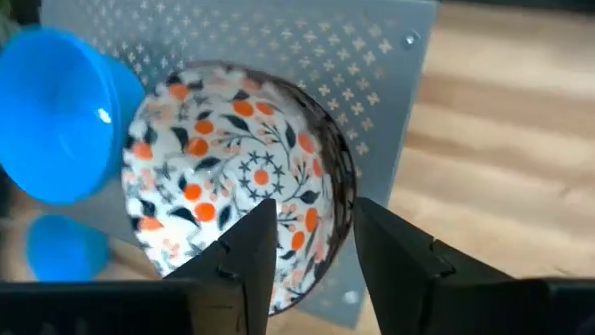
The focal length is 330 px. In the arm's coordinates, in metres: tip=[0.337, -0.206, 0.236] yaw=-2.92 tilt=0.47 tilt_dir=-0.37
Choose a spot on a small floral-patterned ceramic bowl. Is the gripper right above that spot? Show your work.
Small floral-patterned ceramic bowl: at (236, 143)
Where the gripper would land: (371, 169)
Error right in the picture ≈ -0.060 m
Error up in the picture ≈ 0.020 m
Picture right, in the arm's axes = (cos(yaw), sin(yaw)) = (cos(-2.92), sin(-2.92)) = (-0.976, -0.220)
Picture up, in the arm's axes = (-sin(yaw), cos(yaw)) = (0.220, -0.976)
Move = error right × picture right + error up × picture up = -0.060 × (-0.976, -0.220) + 0.020 × (0.220, -0.976) = (0.063, -0.006) m
New position = tip + move = (0.337, -0.206) + (0.063, -0.006) = (0.400, -0.212) m
Length of the move = √(0.063² + (-0.006)²) = 0.063 m
Lined up (within 0.02 m)? 0.063 ≥ 0.02, so no
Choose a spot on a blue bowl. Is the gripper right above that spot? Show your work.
Blue bowl: at (65, 94)
Where the gripper would land: (371, 169)
Error right in the picture ≈ -0.242 m
Error up in the picture ≈ 0.054 m
Picture right, in the arm's axes = (cos(yaw), sin(yaw)) = (cos(-2.92), sin(-2.92)) = (-0.976, -0.220)
Picture up, in the arm's axes = (-sin(yaw), cos(yaw)) = (0.220, -0.976)
Move = error right × picture right + error up × picture up = -0.242 × (-0.976, -0.220) + 0.054 × (0.220, -0.976) = (0.248, 0.001) m
New position = tip + move = (0.337, -0.206) + (0.248, 0.001) = (0.585, -0.205) m
Length of the move = √(0.248² + 0.001²) = 0.248 m
Lined up (within 0.02 m)? 0.248 ≥ 0.02, so no
